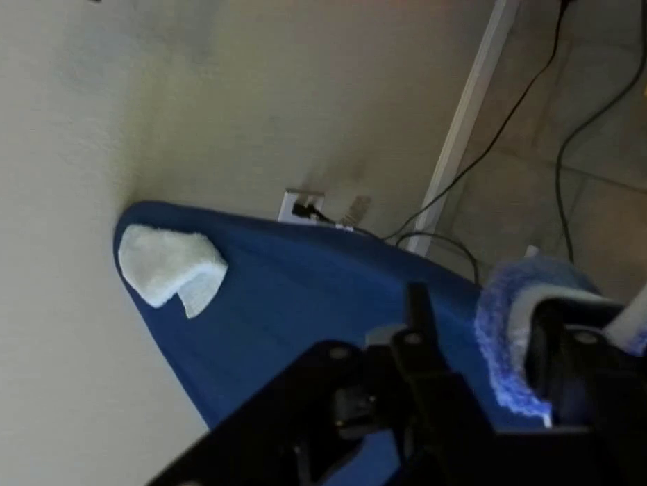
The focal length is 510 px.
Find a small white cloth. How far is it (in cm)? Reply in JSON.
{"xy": [170, 268], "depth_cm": 66.3}
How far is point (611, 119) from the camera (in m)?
1.231
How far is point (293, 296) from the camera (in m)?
0.579
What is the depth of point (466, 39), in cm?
125.1
